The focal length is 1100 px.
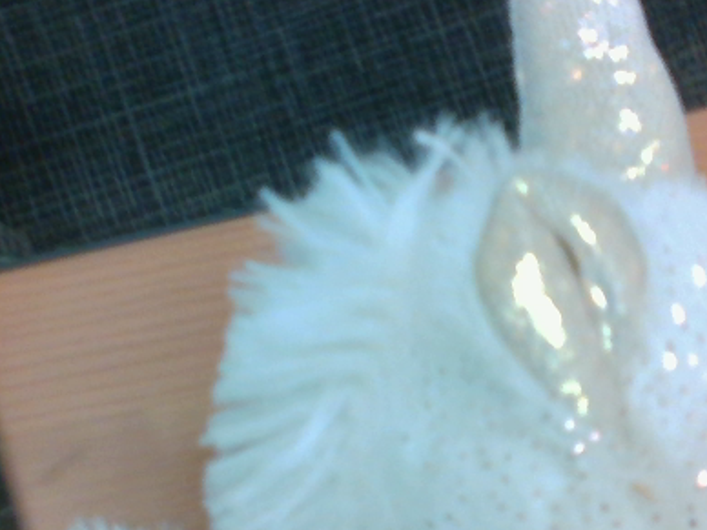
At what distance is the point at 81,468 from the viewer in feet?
0.817

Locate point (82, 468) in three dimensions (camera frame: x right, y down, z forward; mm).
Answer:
(-62, 47, 249)

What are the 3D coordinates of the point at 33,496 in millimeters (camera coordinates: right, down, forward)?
(-73, 53, 248)

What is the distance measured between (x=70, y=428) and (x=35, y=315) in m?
0.027

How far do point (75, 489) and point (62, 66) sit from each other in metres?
0.381

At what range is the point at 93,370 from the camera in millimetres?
251

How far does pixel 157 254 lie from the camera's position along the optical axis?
9.98 inches

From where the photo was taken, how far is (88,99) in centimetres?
58.3

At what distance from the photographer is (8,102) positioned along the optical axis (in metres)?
0.582

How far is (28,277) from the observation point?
0.253 meters

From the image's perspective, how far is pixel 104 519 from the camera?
0.246 metres

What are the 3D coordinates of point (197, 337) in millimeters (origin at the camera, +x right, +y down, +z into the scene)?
(-36, 17, 252)

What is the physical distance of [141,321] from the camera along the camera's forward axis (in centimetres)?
25.2

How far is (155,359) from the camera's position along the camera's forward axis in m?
0.251
